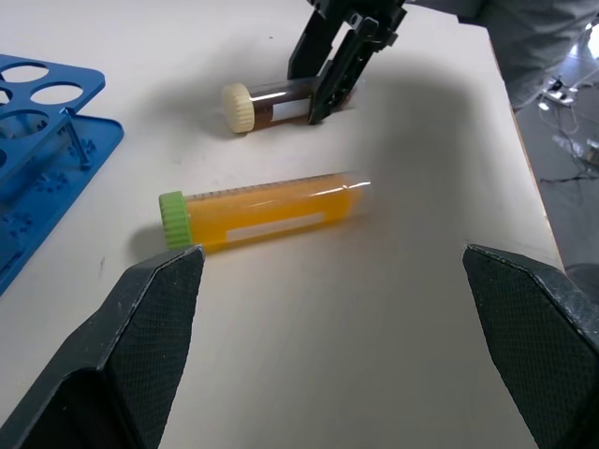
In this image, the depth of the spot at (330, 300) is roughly 18 cm.
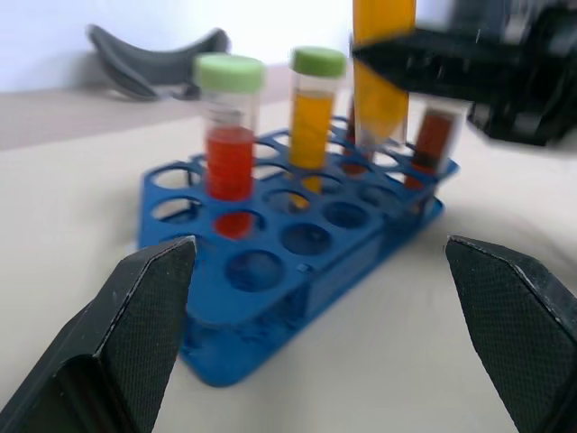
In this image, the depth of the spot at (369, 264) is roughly 23 cm.
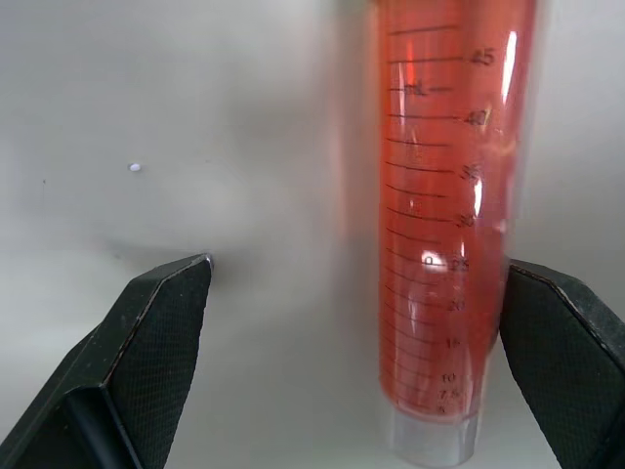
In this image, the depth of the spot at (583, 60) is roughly 8 cm.
